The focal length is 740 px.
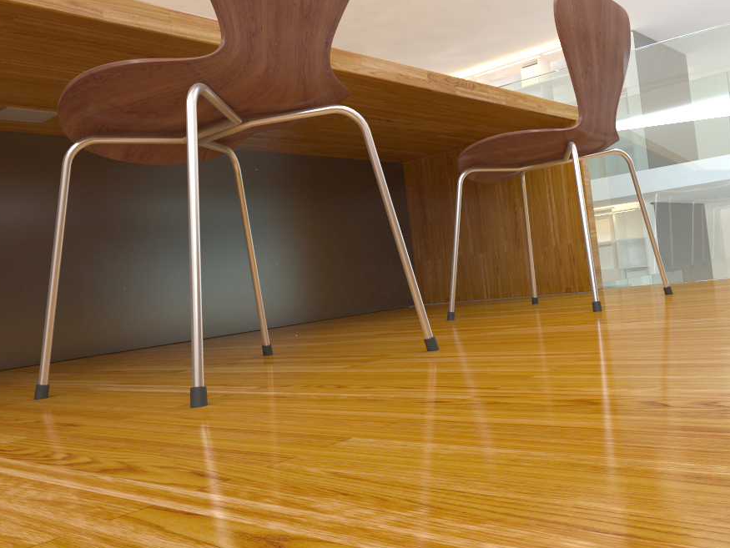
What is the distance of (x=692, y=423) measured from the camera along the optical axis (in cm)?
45

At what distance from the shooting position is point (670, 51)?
2.33 meters

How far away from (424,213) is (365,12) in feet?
17.4

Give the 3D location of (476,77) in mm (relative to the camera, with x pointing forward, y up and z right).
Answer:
(9792, 2612, 1482)

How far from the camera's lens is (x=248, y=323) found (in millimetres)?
2235

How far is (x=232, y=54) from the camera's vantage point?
34.9 inches

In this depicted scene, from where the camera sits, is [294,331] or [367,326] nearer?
[367,326]

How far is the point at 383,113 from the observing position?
1990mm

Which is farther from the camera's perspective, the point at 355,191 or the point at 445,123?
the point at 355,191

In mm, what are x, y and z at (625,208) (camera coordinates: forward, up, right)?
(2443, 215, 858)

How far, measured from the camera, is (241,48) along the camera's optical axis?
90 centimetres

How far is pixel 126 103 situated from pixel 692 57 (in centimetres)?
195

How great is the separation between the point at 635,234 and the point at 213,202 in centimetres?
136

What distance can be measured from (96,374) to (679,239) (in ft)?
6.00

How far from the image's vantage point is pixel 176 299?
6.74ft

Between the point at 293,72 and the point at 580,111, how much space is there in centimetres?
86

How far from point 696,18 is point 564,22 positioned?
27.0 ft

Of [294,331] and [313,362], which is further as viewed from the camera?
[294,331]

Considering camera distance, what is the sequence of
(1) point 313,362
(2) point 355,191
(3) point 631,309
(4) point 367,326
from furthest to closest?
(2) point 355,191 → (4) point 367,326 → (3) point 631,309 → (1) point 313,362

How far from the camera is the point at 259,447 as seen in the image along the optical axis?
52 cm

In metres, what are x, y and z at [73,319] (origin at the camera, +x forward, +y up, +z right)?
(1.83, -0.11, -0.72)

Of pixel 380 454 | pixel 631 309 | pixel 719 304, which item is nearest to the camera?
pixel 380 454

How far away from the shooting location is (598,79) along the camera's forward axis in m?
1.64
